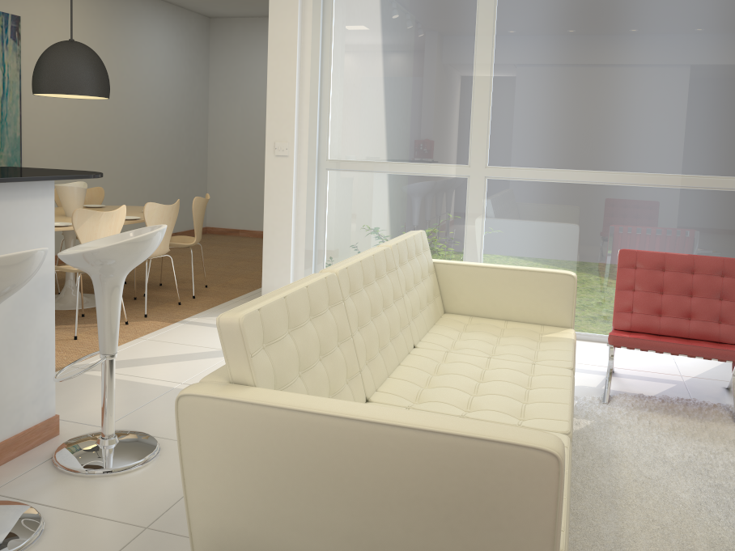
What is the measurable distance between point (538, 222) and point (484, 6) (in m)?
1.68

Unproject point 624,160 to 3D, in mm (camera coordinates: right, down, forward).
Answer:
(1868, -836, 5185)

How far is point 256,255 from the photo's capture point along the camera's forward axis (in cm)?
891

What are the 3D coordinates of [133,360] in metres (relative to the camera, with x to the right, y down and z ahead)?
(-1.47, 0.53, 4.52)

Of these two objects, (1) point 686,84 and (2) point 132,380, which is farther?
(1) point 686,84

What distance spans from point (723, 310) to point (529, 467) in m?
3.15

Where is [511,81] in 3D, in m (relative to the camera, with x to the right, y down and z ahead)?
(1.08, -1.46, 5.32)

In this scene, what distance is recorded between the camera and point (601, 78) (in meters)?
5.14

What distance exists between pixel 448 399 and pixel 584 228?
3000mm

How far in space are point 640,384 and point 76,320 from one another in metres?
3.72

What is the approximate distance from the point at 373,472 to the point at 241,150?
9.16m

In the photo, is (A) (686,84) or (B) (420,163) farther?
(B) (420,163)

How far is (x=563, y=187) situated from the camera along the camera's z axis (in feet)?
17.5

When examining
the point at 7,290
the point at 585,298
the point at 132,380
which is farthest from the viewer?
the point at 585,298

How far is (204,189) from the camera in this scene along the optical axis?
10602mm

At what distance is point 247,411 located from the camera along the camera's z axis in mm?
1823

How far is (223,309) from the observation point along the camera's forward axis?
5970 millimetres

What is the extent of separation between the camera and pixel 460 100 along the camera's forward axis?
545 centimetres

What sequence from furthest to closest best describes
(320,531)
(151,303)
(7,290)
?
(151,303) > (7,290) > (320,531)

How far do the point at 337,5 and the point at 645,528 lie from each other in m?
4.40

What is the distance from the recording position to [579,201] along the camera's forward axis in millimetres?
5322

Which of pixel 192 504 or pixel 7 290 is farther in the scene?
pixel 7 290

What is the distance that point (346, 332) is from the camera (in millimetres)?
2622
